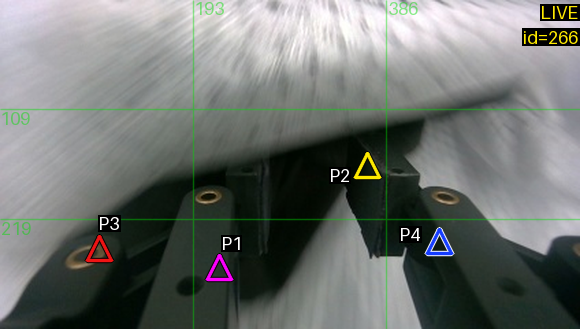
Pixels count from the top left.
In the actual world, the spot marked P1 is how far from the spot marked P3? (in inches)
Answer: 1.0 in
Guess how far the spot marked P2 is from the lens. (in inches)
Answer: 3.5 in
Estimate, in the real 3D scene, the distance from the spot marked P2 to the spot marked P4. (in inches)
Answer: 1.3 in
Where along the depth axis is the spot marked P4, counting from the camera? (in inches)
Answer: 2.4 in
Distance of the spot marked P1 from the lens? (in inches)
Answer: 2.2 in
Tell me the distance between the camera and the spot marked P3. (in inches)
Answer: 2.4 in
